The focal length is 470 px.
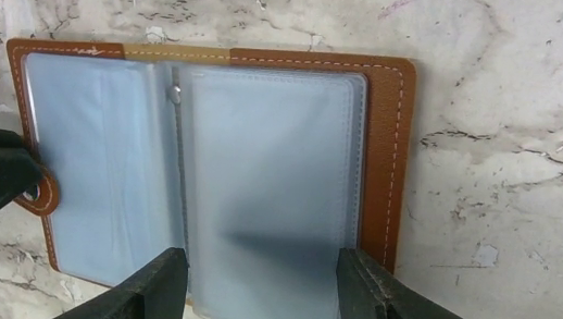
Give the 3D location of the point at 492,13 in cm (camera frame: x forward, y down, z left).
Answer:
(12.2, -3.7, -5.4)

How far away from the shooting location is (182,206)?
17.6cm

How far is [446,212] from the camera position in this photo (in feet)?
0.462

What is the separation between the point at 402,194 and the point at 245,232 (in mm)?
56

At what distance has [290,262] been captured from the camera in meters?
0.161

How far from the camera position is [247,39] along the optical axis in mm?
153

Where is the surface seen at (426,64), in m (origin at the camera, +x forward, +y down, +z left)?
(0.132, -0.026, -0.040)

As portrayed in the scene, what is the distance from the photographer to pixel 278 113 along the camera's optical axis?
148 mm

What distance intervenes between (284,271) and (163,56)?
85 mm

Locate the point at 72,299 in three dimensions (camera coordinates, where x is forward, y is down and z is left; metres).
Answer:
(0.233, 0.071, 0.106)

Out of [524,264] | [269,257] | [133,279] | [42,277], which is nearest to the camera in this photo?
[133,279]

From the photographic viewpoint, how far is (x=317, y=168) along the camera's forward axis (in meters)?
0.148

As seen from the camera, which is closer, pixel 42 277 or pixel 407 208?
pixel 407 208

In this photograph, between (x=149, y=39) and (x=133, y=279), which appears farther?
(x=149, y=39)

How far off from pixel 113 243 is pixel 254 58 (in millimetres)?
98

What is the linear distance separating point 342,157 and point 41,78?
12.1 cm

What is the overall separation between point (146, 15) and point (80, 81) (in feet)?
0.114

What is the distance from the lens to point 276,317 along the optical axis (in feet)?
0.558

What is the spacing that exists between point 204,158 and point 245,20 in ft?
0.154

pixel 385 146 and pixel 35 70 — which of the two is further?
pixel 35 70

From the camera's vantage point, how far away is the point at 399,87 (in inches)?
5.27

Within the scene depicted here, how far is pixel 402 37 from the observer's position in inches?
5.23

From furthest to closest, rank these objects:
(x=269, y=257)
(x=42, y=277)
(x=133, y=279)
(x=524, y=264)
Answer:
(x=42, y=277), (x=269, y=257), (x=524, y=264), (x=133, y=279)
